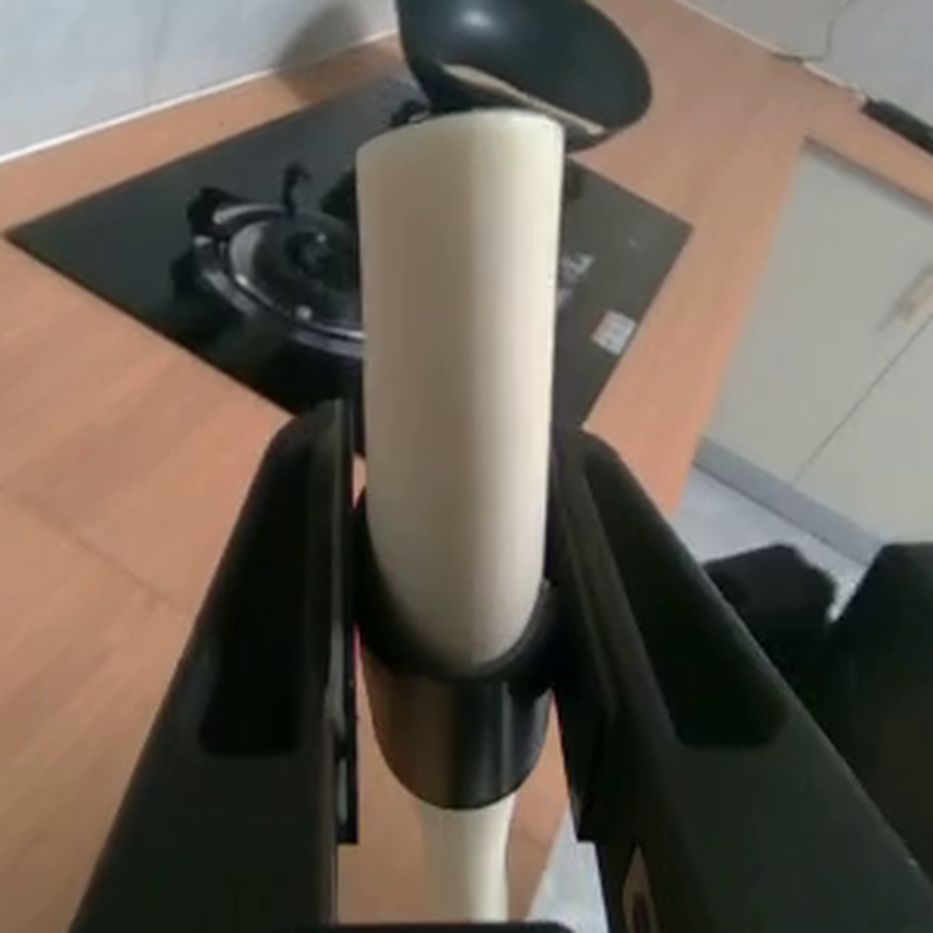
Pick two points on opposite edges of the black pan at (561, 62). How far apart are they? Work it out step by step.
Real size ≈ 27.4 cm
Opposite edges: (398, 17), (652, 88)
Apparent size = √((652 - 398)² + (88 - 17)²) = 264 px
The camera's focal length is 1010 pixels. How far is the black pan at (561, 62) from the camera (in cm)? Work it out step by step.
Distance = focal length × real size / apparent size = 1010 × 27.4 / 264 = 104.8 cm
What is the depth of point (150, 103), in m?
0.88
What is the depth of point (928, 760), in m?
0.17
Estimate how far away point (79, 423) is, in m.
0.57
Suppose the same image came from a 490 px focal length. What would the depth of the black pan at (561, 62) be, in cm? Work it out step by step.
Distance = focal length × real size / apparent size = 490 × 27.4 / 264 = 50.9 cm
